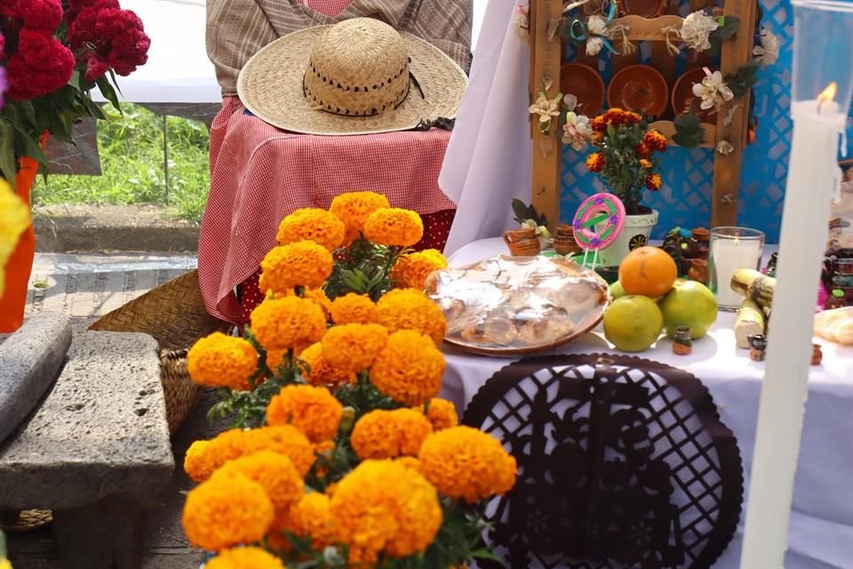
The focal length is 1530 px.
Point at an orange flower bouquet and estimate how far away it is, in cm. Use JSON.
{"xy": [626, 156], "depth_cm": 205.9}
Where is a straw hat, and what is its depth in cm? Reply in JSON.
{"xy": [351, 80], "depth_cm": 275.4}
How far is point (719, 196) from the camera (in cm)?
214.3
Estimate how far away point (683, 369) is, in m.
1.794
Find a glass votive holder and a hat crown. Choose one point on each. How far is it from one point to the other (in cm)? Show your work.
Glass votive holder: pixel (732, 260), depth ≈ 195.8 cm
Hat crown: pixel (357, 68), depth ≈ 273.9 cm
Difference in the image plane ≈ 62.5 cm
Depth difference = 273.9 - 195.8 = 78.1 cm
Straight-line distance = √(difference in the image plane² + depth difference²) = √(62.5² + 78.1²) = 100.0 cm
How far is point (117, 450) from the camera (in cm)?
216.4
